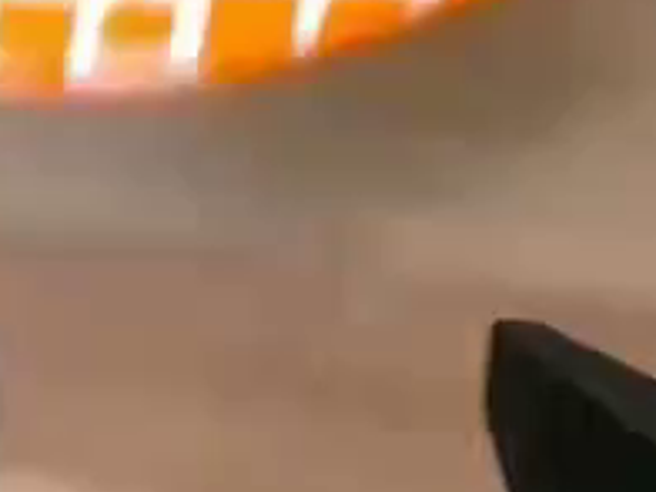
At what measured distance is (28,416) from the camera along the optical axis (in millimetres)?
169

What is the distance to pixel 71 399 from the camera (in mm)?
166

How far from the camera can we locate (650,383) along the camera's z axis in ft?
0.308

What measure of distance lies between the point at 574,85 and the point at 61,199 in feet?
0.238

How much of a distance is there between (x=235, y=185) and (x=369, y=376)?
32 millimetres

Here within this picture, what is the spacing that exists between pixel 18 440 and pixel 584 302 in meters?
0.089

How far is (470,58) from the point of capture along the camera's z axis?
0.140 meters

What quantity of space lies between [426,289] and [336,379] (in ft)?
0.062

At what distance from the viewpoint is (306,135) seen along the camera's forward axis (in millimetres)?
147

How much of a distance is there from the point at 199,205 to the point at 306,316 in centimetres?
2.2

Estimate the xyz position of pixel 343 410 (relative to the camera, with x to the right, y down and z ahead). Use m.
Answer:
(0.001, 0.023, 0.157)

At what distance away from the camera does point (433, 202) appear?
0.479ft

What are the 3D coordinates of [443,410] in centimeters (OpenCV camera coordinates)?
(1.5, 2.2, 15.4)

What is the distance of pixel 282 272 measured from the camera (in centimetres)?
15.3

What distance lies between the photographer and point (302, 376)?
0.515ft

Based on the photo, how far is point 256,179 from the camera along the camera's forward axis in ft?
0.491

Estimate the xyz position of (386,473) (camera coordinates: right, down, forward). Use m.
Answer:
(0.007, 0.032, 0.159)

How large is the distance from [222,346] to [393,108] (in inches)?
1.69
